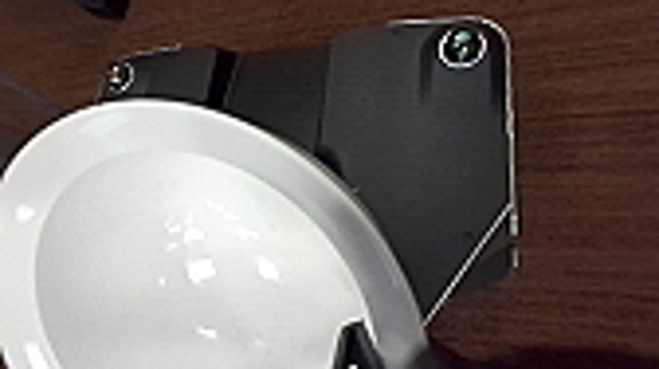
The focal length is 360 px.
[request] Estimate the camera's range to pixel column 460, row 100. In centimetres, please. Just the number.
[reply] 42.1
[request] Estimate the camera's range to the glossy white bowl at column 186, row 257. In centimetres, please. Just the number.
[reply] 15.2
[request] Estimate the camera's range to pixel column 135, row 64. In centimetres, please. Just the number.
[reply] 60.7
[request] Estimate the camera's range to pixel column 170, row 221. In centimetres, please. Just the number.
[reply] 15.0
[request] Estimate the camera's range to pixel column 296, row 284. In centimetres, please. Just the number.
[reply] 14.1
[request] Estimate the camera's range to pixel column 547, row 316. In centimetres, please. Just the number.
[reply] 49.2
